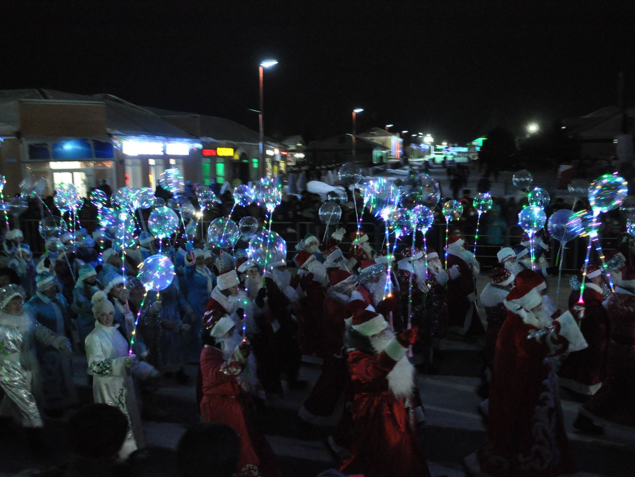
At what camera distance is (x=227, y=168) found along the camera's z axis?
33707 mm

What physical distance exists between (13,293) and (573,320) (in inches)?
169

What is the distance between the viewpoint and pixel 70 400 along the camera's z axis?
5.90m

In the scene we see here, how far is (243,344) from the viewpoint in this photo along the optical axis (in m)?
3.73

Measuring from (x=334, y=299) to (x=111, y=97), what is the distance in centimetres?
2668

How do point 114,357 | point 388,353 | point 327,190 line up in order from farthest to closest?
point 327,190, point 114,357, point 388,353

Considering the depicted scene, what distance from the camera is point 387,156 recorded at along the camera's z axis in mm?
55189

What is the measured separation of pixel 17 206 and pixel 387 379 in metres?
9.11

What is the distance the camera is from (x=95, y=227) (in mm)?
13848

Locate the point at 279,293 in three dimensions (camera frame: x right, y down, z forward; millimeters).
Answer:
(-421, 605, 6516)

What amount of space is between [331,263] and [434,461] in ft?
8.65

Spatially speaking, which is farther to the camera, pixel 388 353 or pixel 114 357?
pixel 114 357

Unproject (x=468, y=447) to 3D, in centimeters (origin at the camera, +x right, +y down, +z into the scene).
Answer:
(129, 177, 498)

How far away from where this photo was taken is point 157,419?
5777 millimetres

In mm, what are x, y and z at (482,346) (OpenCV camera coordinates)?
(2270, 1484, 8072)

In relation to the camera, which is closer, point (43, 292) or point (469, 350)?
point (43, 292)

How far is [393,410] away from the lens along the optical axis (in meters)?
3.72

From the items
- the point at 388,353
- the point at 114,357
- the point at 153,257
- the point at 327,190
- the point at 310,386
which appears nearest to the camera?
the point at 388,353

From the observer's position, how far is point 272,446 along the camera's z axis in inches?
202

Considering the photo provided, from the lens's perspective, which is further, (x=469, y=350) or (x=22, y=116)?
(x=22, y=116)

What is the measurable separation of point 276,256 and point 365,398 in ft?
11.5

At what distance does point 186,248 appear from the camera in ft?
28.4

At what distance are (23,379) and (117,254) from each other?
9.01 ft
